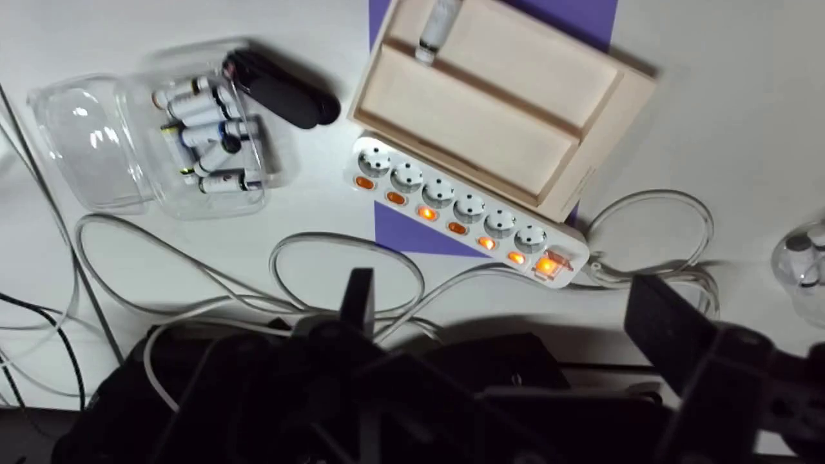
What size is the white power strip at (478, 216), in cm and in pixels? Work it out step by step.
Real size ≈ 30.9 cm
Opposite edges: (353, 154), (581, 268)
Apparent size = √((581 - 353)² + (268 - 154)²) = 255 px
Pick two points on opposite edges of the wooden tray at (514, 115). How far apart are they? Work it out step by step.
Real size ≈ 28.4 cm
Opposite edges: (378, 39), (607, 153)
Apparent size = √((607 - 378)² + (153 - 39)²) = 256 px
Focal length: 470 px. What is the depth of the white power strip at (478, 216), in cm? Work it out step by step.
Depth = focal length × real size / apparent size = 470 × 30.9 / 255 = 57.0 cm
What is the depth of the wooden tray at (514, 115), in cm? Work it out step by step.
Depth = focal length × real size / apparent size = 470 × 28.4 / 256 = 52.1 cm
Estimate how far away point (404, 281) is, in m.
0.674
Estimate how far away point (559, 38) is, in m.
0.493
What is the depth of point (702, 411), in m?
0.082
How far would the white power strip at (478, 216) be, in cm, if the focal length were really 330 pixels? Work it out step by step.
Depth = focal length × real size / apparent size = 330 × 30.9 / 255 = 40.0 cm
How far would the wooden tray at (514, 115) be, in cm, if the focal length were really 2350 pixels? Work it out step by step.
Depth = focal length × real size / apparent size = 2350 × 28.4 / 256 = 260.7 cm
